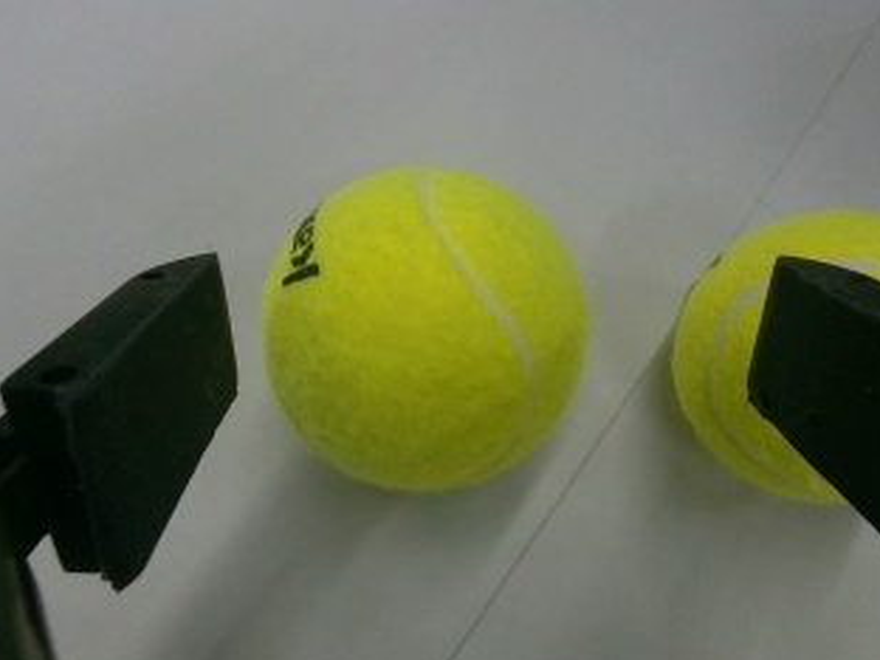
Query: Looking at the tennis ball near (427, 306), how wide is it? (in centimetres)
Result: 5.9 centimetres
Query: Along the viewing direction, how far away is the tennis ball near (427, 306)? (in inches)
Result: 3.9 inches
